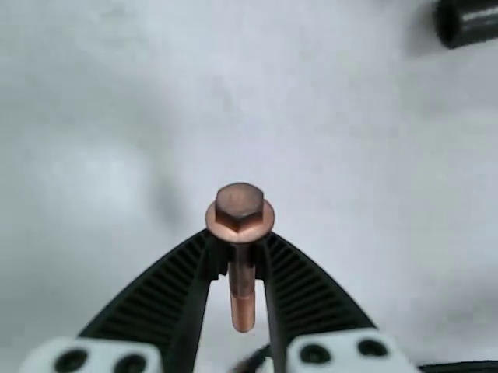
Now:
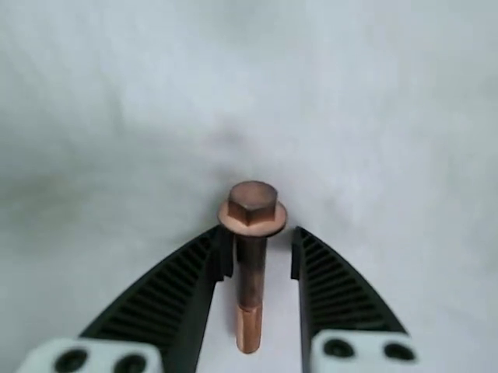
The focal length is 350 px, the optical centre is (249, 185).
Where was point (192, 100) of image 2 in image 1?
out of view
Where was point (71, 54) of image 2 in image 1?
out of view
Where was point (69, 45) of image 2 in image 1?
out of view
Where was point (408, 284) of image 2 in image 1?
[281, 165]
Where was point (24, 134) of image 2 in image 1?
out of view
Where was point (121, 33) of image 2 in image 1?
out of view
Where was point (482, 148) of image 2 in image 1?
[335, 46]
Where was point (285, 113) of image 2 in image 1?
out of view
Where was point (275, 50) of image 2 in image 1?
out of view
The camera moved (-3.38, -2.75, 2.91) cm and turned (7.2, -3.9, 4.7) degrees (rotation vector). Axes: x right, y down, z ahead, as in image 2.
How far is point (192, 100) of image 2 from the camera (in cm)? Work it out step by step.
Same point in image 1: out of view, so can't triangulate
Estimated depth ≈ 10.1 cm
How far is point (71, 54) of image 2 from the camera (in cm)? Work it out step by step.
Same point in image 1: out of view, so can't triangulate
Estimated depth ≈ 9.5 cm
